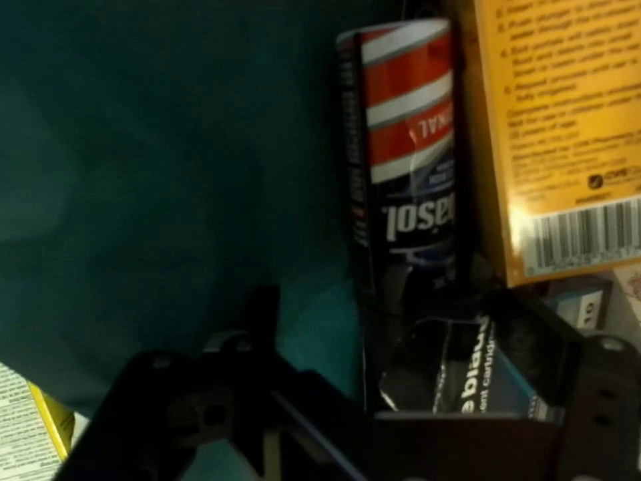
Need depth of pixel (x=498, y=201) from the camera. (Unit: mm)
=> 135
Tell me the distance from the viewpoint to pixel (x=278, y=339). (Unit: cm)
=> 15.8
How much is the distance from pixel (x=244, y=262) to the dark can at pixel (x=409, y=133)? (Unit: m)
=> 0.062
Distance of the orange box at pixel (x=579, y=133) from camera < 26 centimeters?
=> Yes.
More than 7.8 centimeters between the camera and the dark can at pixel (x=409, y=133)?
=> Yes.
